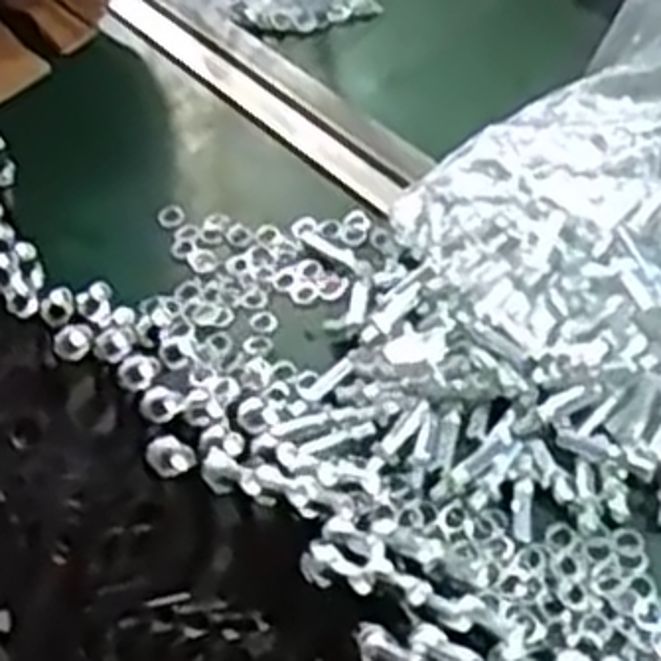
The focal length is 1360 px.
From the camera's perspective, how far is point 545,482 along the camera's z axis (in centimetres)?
53.4

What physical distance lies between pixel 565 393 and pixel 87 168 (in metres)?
0.276

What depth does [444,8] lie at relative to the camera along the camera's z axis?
755 millimetres

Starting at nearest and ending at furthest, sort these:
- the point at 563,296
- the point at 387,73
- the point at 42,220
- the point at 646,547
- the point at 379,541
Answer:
the point at 379,541
the point at 646,547
the point at 563,296
the point at 42,220
the point at 387,73

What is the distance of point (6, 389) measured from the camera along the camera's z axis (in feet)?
1.854

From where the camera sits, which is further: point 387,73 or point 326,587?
point 387,73

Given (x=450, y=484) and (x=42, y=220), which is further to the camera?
(x=42, y=220)

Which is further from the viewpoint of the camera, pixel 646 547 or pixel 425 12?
pixel 425 12

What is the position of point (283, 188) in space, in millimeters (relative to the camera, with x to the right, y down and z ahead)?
(-24, -71, 674)

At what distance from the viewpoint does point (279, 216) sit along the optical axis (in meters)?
0.676

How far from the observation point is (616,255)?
56.9cm

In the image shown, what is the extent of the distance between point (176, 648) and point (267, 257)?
21.8 centimetres

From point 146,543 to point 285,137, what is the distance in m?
0.263

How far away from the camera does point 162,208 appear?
2.170ft

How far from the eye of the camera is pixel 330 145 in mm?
686

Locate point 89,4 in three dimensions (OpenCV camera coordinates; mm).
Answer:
(-135, -183, 754)

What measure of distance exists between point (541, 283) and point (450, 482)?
0.097m

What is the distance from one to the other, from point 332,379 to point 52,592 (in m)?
0.148

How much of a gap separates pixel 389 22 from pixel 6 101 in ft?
0.708

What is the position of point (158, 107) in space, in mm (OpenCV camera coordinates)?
(-89, -115, 699)

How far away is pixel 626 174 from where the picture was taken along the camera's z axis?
1.914 feet

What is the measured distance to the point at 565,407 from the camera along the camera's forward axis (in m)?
0.546

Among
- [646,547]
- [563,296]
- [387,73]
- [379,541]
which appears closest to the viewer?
[379,541]
